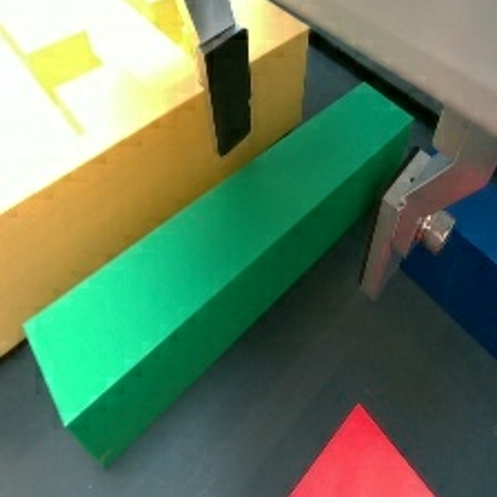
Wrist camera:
1. Give me a length estimate for the green bar seen at x=114, y=351.
Based on the photo, the length of the green bar seen at x=114, y=351 is estimated at 194mm.
2. What distance separates the red block seen at x=360, y=482 from the green bar seen at x=114, y=351?
The distance from the red block seen at x=360, y=482 to the green bar seen at x=114, y=351 is 89mm.
3. Guess how far the green bar seen at x=114, y=351 is from the lens.
From the lens, the green bar seen at x=114, y=351 is about 119mm away.
